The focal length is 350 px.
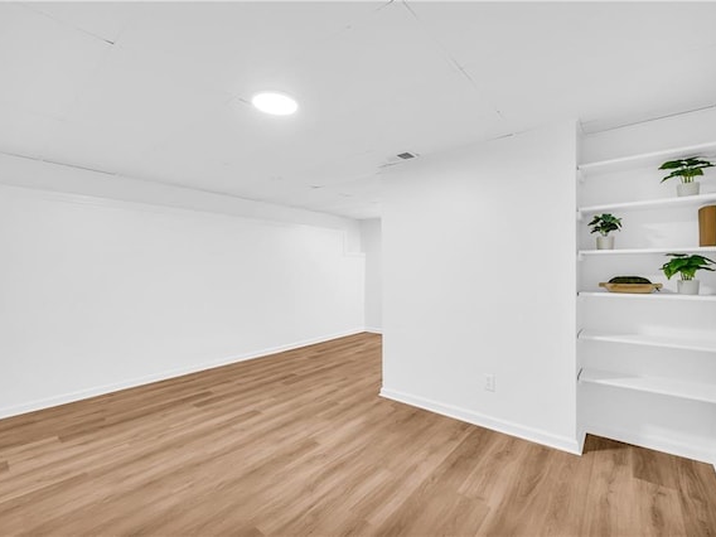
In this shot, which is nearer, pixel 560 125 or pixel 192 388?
pixel 560 125

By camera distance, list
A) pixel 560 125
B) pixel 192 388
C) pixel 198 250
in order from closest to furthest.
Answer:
pixel 560 125 → pixel 192 388 → pixel 198 250

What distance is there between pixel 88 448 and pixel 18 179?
2.58m

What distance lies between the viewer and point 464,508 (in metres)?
1.98

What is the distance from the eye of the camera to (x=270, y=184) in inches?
175

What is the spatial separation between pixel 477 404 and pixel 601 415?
3.05ft

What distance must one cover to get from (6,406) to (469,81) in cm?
467

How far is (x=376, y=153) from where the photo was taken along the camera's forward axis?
10.7ft

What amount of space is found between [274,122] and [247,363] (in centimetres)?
357

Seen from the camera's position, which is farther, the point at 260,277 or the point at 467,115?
the point at 260,277

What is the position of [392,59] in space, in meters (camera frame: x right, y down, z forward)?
(0.18, -1.10, 1.82)

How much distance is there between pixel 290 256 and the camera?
588cm

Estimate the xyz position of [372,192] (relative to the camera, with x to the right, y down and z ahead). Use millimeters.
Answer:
(196, -1081, 4901)

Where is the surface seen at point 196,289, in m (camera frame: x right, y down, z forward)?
(-2.18, 0.27, 4.56)

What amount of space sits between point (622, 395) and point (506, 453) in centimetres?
104

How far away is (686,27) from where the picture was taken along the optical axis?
1635mm

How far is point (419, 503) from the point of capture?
2016 mm

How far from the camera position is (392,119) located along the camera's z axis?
2540 millimetres

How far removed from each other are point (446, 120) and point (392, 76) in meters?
0.75

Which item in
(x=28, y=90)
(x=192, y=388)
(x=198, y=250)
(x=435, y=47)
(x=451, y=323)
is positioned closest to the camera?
(x=435, y=47)

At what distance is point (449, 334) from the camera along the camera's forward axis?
10.6ft

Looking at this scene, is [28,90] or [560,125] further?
[560,125]

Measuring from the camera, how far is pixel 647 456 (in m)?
2.53
